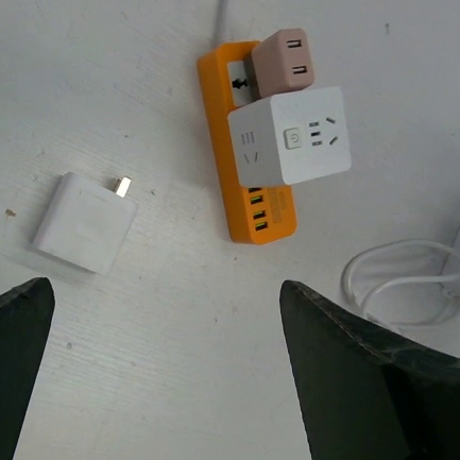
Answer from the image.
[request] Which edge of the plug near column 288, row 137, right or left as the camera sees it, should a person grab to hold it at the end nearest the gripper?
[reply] Left
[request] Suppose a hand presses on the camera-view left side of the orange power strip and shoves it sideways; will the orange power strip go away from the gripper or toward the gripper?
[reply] Away from the gripper
